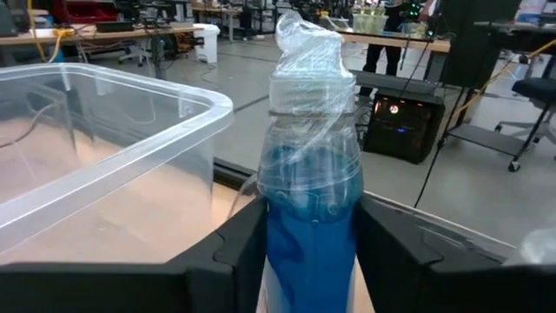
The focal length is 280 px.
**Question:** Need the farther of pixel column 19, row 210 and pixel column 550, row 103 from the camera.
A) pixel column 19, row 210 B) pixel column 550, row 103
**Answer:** B

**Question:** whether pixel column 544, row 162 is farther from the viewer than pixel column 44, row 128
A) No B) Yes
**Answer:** B

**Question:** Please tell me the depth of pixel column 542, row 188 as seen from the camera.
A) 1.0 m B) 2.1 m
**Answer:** B

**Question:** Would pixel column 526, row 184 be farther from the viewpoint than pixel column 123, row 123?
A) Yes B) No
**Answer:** A

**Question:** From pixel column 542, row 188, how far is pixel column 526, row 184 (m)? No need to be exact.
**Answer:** 0.1 m.

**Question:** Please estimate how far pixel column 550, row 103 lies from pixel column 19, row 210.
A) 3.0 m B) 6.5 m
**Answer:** A

